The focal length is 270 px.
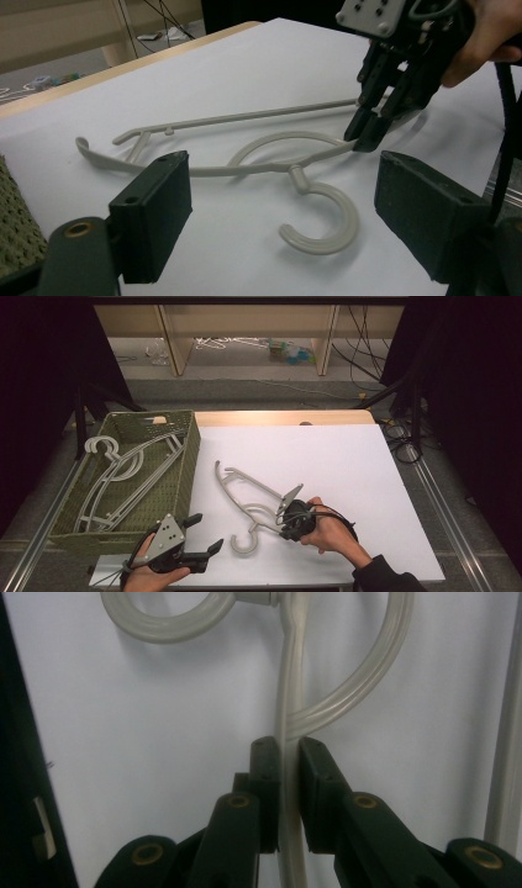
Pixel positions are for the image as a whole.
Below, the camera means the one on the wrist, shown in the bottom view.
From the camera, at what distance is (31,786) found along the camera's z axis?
13.5cm

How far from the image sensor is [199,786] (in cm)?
12.9

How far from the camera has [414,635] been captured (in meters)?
0.129

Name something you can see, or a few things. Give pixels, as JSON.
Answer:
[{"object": "hanger", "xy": [292, 672]}]

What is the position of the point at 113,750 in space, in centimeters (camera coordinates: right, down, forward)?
(-7.4, 0.5, 13.4)

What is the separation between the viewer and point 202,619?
102 mm

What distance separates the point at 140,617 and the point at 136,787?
0.078 metres

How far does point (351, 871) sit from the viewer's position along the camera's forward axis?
6.2 centimetres

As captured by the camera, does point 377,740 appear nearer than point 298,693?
No

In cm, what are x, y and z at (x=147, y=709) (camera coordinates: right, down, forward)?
(-5.8, -1.5, 13.6)

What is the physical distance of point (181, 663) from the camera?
137 millimetres

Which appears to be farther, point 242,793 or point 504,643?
point 504,643

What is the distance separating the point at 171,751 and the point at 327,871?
8.9 cm

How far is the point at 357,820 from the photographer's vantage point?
6.0 cm

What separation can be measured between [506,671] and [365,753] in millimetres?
75

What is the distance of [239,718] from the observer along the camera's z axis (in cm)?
13.1

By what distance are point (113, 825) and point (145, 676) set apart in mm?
76

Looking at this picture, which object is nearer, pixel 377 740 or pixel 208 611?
pixel 208 611
